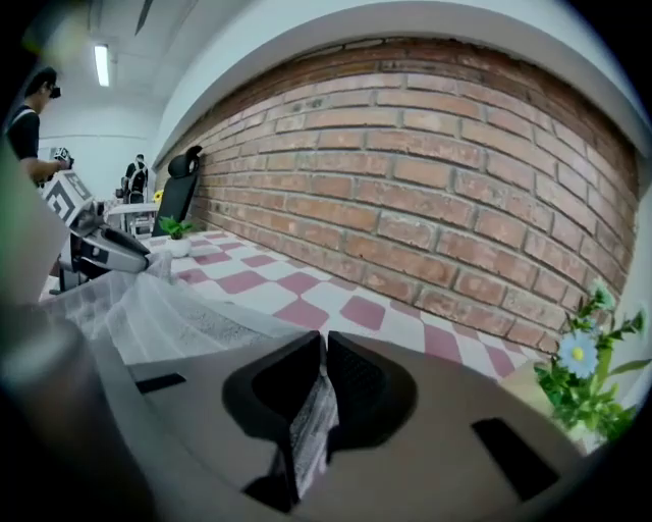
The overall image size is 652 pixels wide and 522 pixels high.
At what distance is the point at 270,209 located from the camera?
0.44 m

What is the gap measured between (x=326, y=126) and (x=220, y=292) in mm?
429

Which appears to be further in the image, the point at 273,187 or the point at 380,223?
the point at 273,187

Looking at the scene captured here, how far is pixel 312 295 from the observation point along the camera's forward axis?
0.27 metres

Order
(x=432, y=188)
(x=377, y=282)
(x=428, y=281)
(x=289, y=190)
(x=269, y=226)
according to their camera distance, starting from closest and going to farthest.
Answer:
(x=432, y=188) < (x=428, y=281) < (x=377, y=282) < (x=289, y=190) < (x=269, y=226)

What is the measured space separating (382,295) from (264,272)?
0.26 meters

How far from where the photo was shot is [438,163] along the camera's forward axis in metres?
0.23

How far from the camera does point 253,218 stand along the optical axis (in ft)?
1.58

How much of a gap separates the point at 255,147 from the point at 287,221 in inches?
12.48

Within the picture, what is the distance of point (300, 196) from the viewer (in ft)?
1.25

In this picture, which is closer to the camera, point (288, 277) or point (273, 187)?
point (288, 277)

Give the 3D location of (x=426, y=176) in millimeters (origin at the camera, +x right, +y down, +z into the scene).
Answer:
(189, -153, 244)

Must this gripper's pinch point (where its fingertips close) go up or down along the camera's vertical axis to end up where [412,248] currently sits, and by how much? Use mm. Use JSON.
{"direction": "up", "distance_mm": 71}

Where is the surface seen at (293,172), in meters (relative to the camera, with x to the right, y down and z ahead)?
(-0.089, -0.227, 0.379)

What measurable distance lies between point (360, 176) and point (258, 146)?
38.9 centimetres

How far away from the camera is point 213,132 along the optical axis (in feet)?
1.91

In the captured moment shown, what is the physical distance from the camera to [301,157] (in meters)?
0.36

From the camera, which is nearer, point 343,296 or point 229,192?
point 343,296

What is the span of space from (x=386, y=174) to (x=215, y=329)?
0.38 metres

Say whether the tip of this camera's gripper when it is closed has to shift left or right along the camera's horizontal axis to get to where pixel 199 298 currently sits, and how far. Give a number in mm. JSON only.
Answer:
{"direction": "left", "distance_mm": 180}

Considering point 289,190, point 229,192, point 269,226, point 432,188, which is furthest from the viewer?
point 229,192

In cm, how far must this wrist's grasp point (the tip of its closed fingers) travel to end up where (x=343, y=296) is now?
19.0

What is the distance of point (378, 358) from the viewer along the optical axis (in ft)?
0.22

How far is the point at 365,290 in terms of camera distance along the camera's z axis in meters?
0.33

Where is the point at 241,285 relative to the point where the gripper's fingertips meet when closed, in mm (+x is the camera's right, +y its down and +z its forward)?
(-143, -2, 144)

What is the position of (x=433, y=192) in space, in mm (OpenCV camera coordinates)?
(200, -122, 243)

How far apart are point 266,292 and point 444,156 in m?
0.41
